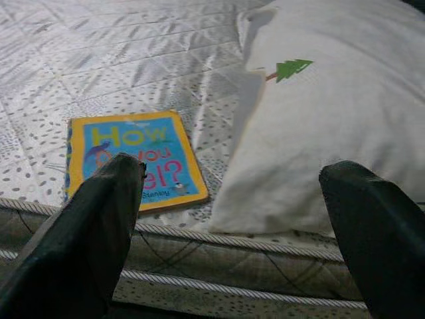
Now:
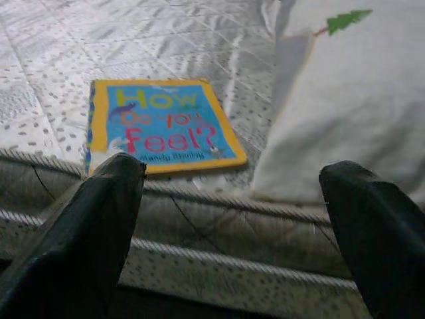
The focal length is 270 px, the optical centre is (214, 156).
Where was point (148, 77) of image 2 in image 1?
[122, 110]
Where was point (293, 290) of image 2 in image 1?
[253, 304]
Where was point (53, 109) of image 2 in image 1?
[34, 151]
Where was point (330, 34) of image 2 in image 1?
[277, 81]
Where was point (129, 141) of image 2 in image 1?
hidden
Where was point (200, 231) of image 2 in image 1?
[167, 261]
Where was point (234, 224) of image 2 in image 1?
[195, 255]
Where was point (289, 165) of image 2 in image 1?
[240, 203]
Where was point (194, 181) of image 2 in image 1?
[161, 217]
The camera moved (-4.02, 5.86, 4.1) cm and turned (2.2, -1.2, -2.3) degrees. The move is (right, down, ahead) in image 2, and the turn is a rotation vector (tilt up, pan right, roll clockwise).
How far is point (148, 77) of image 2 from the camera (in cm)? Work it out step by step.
Same point in image 1: (122, 110)
Lens distortion: small
Without the rotation = (122, 110) rotated by (-2.2, 1.2, 2.3) degrees = (130, 117)
Disparity in y = 117 − 77 = 40 px
Pixels from centre = 117 − 156 = -39 px
Depth = (focal length × move down − pixels from centre × move ahead) / disparity = (270 × 5.86 − (-39) × 4.1) / 40 = (1582.2 − (-159.9)) / 40 = 1742.1 / 40 = 43.6 cm
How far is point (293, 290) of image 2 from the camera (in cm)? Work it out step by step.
Same point in image 1: (253, 304)
Lens distortion: small
Without the rotation = (253, 304) rotated by (-2.2, 1.2, 2.3) degrees = (253, 320)
Disparity in x = 253 − 293 = -40 px
Pixels from centre = 253 − 214 = 39 px
Depth = (focal length × move right − pixels from centre × move ahead) / disparity = (270 × (-4.02) − 39 × 4.1) / (-40) = (-1085.4 − 159.9) / (-40) = -1245.3 / (-40) = 31.1 cm
